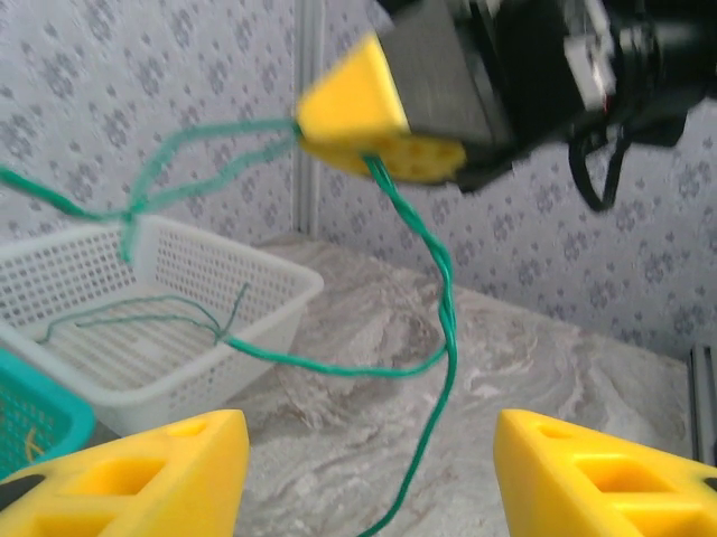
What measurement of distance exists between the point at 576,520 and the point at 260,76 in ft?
2.701

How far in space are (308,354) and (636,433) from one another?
374 mm

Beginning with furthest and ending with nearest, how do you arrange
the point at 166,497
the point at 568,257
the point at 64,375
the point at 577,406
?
the point at 568,257 → the point at 577,406 → the point at 64,375 → the point at 166,497

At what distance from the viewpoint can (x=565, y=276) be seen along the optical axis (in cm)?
70.8

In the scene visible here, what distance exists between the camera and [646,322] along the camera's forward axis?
661 millimetres

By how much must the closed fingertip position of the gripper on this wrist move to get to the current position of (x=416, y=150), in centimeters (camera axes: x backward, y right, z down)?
(-6.9, 1.8, -7.9)

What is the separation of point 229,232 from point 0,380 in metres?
0.503

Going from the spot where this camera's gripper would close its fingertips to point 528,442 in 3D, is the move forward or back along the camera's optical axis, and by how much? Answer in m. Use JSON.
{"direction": "back", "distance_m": 0.017}

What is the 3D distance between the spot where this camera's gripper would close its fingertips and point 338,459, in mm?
343

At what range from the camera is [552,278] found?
0.719 metres

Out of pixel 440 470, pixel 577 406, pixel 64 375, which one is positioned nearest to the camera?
pixel 64 375

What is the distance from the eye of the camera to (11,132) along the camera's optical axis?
1.609 feet

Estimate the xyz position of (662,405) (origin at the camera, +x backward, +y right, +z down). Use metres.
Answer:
(-0.504, 0.346, 0.158)

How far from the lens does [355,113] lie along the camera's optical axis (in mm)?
151

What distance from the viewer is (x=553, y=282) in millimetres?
721

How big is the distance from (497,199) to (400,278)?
0.682 feet

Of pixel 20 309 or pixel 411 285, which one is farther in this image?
pixel 411 285

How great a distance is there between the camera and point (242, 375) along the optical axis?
447 millimetres

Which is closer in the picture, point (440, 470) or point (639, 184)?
point (440, 470)

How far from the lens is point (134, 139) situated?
2.006 feet

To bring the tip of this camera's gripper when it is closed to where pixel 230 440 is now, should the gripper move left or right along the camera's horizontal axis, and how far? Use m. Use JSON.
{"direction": "left", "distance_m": 0.027}

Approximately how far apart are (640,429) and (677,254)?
0.280m

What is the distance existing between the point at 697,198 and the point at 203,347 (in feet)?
2.191

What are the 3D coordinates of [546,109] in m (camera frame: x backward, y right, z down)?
(-0.154, 0.064, -0.057)

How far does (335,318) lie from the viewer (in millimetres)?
623

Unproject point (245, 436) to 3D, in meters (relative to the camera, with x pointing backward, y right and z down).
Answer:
(-0.094, -0.025, 0.036)

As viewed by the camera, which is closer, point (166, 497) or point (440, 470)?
point (166, 497)
